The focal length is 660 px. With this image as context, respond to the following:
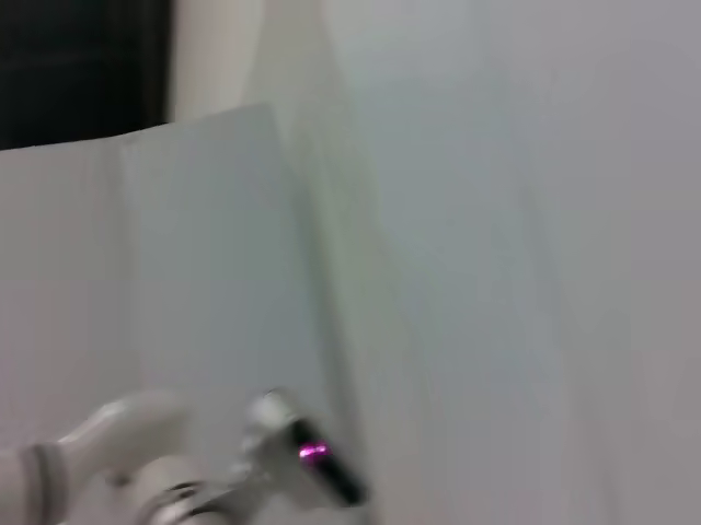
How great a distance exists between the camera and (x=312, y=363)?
1.12 meters

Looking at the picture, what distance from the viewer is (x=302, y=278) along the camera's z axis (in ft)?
3.77

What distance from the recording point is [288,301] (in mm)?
1143

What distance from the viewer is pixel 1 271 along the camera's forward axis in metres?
1.11

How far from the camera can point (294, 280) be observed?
45.27 inches
